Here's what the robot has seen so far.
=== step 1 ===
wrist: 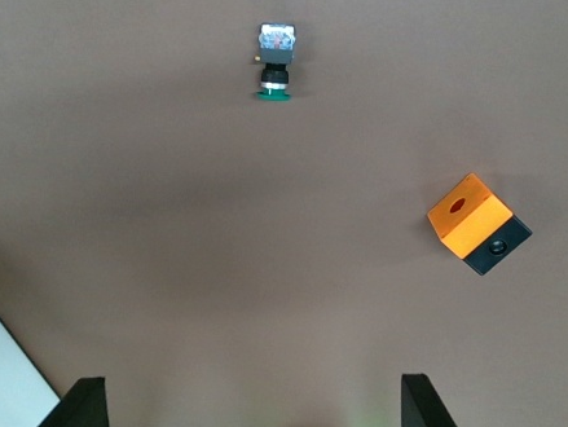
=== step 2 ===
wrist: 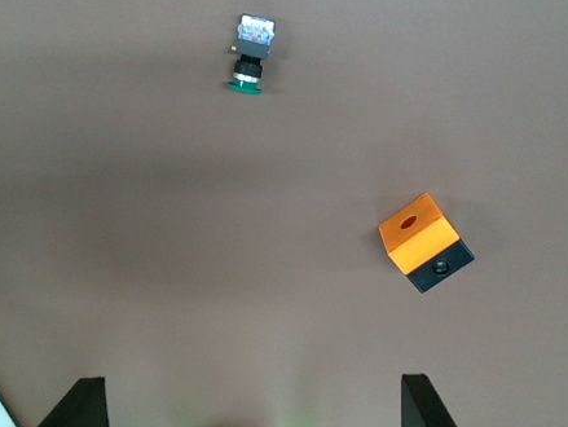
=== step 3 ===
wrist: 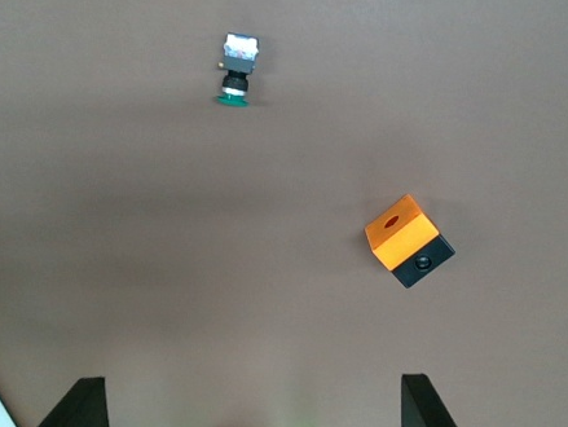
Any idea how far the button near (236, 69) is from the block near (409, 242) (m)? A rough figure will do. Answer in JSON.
{"result_m": 0.27}
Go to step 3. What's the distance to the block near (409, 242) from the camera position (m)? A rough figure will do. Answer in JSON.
{"result_m": 0.56}
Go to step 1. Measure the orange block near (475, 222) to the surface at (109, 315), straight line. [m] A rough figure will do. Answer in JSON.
{"result_m": 0.48}
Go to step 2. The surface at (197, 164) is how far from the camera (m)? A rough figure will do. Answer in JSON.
{"result_m": 0.58}
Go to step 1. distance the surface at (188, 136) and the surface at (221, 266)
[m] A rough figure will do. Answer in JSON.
{"result_m": 0.17}
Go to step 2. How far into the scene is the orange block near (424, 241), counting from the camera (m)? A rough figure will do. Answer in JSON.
{"result_m": 0.53}
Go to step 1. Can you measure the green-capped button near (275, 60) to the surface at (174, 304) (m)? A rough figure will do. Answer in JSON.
{"result_m": 0.35}
